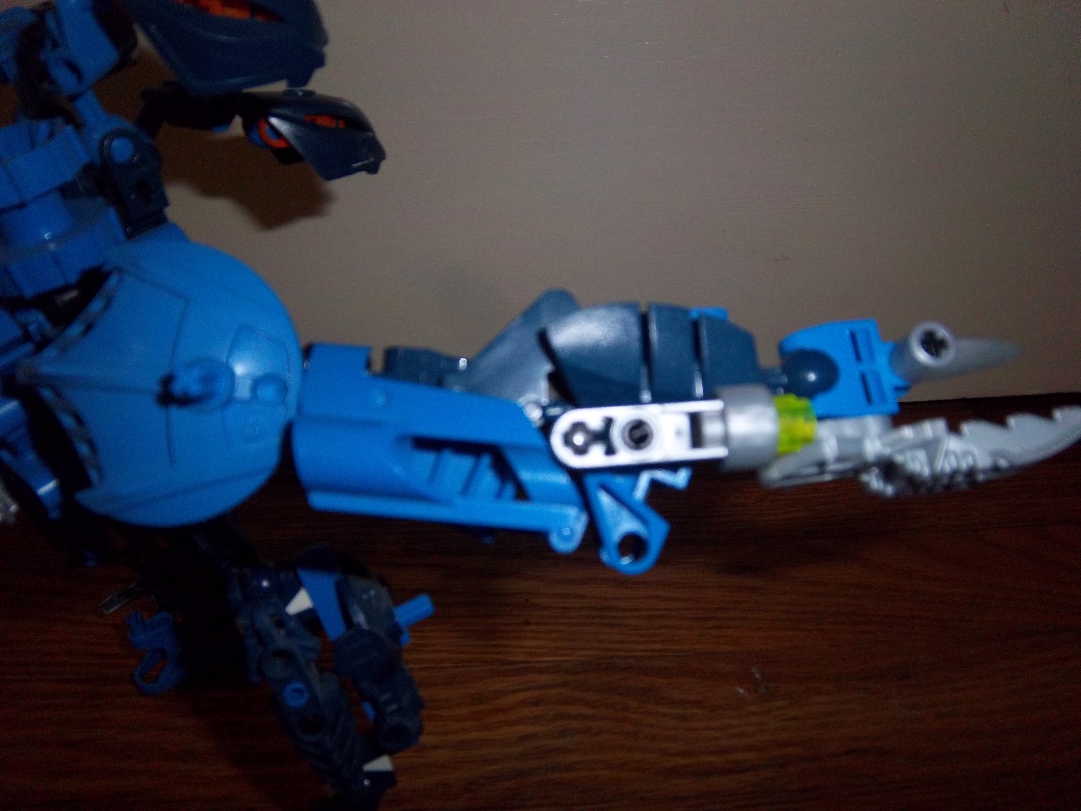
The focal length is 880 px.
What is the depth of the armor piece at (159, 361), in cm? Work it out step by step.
Opposite edges: (163, 230), (163, 526)
Actual span: about 4.8 cm
Span in the image = 526 - 230 = 296 px
Depth = focal length * actual span / span in the image = 880 * 4.8 / 296 = 14.3 cm
